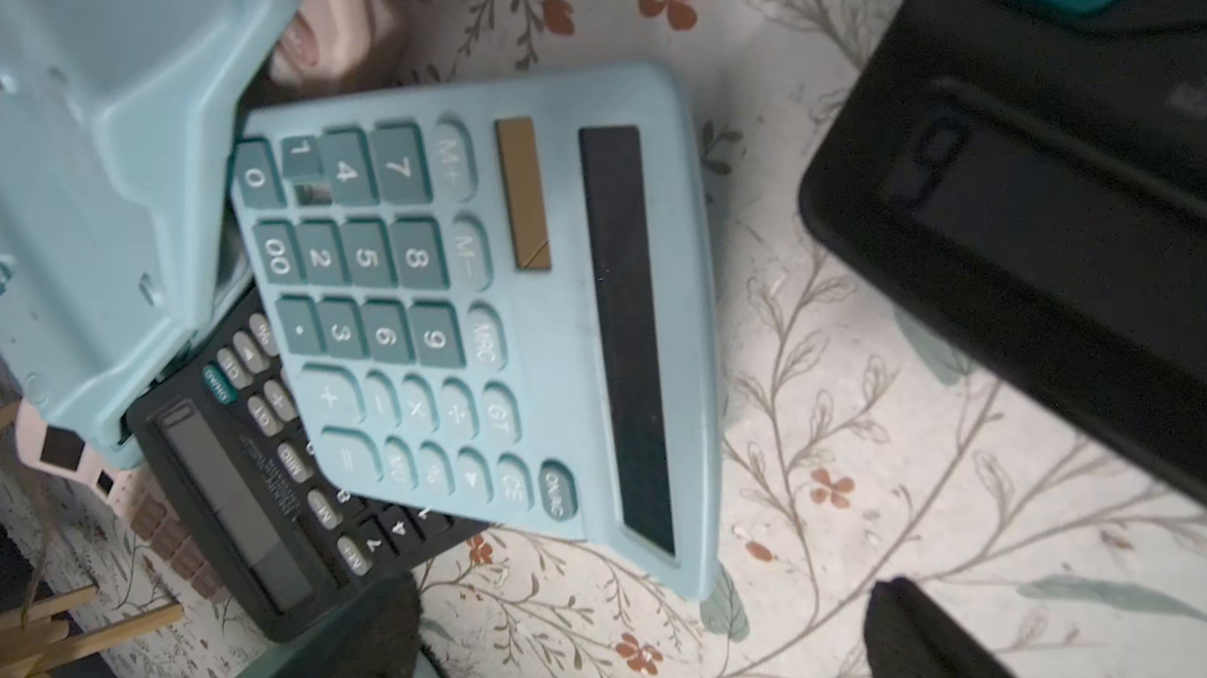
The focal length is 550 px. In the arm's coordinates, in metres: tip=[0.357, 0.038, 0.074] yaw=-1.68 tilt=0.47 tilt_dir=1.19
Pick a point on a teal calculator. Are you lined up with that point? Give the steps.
Teal calculator: pixel (473, 228)
Where the gripper would land: (713, 492)
Gap right in the picture ≈ -0.066 m
Gap up in the picture ≈ 0.048 m
Picture right, in the arm's axes = (cos(yaw), sin(yaw)) = (cos(-1.68), sin(-1.68)) = (-0.109, -0.994)
Picture up, in the arm's axes = (-sin(yaw), cos(yaw)) = (0.994, -0.109)
Move = gap right * picture right + gap up * picture up = -0.066 * (-0.109, -0.994) + 0.048 * (0.994, -0.109) = (0.055, 0.060) m
Goal = tip + move = (0.357, 0.038) + (0.055, 0.060) = (0.412, 0.098) m
Distance to move = sqrt(0.055^2 + 0.060^2) = 0.081 m
Lined up (within 0.02 m)? 0.081 >= 0.02, so no
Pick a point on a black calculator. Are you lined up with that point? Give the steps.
Black calculator: pixel (295, 542)
Where the gripper would land: (713, 492)
Gap right in the picture ≈ -0.191 m
Gap up in the picture ≈ -0.097 m
Picture right, in the arm's axes = (cos(yaw), sin(yaw)) = (cos(-1.68), sin(-1.68)) = (-0.109, -0.994)
Picture up, in the arm's axes = (-sin(yaw), cos(yaw)) = (0.994, -0.109)
Move = gap right * picture right + gap up * picture up = -0.191 * (-0.109, -0.994) + (-0.097) * (0.994, -0.109) = (-0.076, 0.200) m
Goal = tip + move = (0.357, 0.038) + (-0.076, 0.200) = (0.281, 0.238) m
Distance to move = sqrt((-0.076)^2 + 0.200^2) = 0.214 m
Lined up (within 0.02 m)? 0.214 >= 0.02, so no
